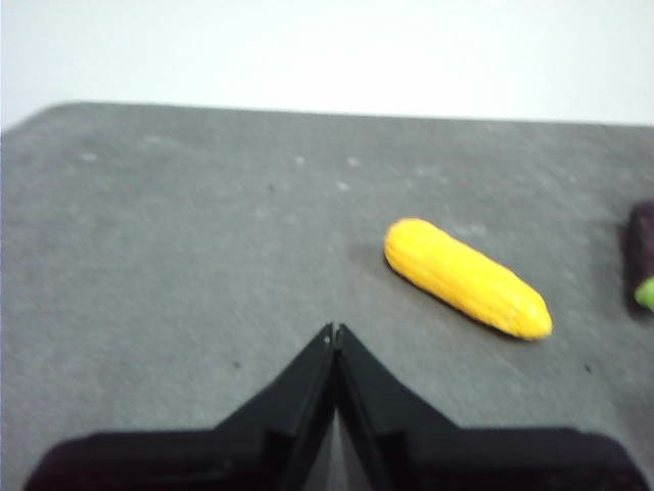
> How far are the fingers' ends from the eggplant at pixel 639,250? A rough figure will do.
The fingertips are 37 centimeters from the eggplant at pixel 639,250.
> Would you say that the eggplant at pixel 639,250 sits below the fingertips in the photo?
Nope.
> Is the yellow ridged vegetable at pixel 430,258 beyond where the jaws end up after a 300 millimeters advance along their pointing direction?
Nope.
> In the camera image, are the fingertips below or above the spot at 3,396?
The fingertips appear above the spot at 3,396 in the camera image.
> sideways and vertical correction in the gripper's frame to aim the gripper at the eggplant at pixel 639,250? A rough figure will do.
To center the eggplant at pixel 639,250 on the tool axis, the gripper moves 26 centimeters right and 7 centimeters down.
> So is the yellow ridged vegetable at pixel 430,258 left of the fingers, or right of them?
Should be right.
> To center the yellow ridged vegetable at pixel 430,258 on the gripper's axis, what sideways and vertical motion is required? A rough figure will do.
In the gripper's frame, pointing the fingers straight at the yellow ridged vegetable at pixel 430,258 calls for a shift of 7 centimeters right and 5 centimeters down.
